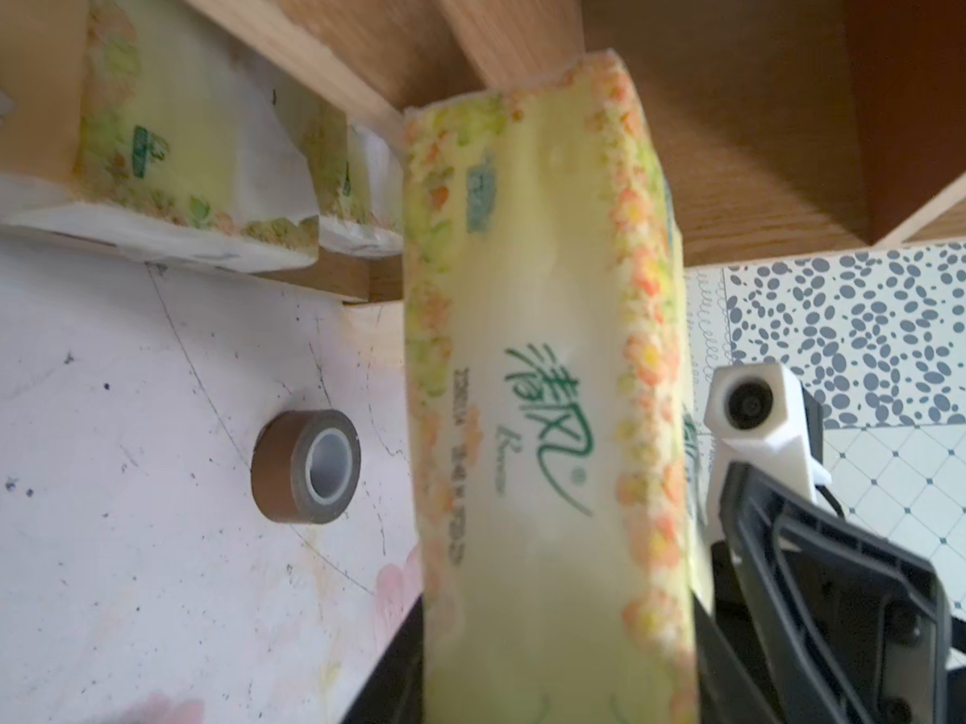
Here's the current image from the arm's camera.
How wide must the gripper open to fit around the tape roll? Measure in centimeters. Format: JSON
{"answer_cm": 6}
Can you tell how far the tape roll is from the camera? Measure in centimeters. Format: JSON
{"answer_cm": 28}
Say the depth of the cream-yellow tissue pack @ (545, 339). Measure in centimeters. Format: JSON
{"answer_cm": 7}
